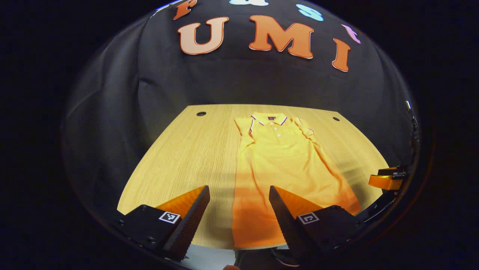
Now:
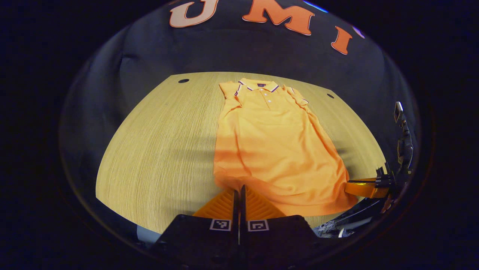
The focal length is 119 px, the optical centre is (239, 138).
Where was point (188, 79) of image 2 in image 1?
[205, 112]
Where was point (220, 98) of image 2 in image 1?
[236, 133]
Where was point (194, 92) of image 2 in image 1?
[213, 128]
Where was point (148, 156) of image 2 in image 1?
[178, 184]
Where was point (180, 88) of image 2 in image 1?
[199, 121]
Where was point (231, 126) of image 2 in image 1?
[247, 161]
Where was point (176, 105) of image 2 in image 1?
[198, 140]
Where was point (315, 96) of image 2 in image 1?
[321, 122]
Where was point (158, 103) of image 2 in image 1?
[181, 136]
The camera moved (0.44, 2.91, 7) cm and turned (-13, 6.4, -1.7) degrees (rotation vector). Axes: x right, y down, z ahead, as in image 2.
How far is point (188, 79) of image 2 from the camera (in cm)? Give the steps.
Match in image 1: (205, 112)
Lens distortion: too large to triangulate
Estimated depth ~ 50.7 cm
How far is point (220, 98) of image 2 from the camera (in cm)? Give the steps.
Match in image 1: (236, 133)
Lens distortion: too large to triangulate
Estimated depth ~ 38.2 cm
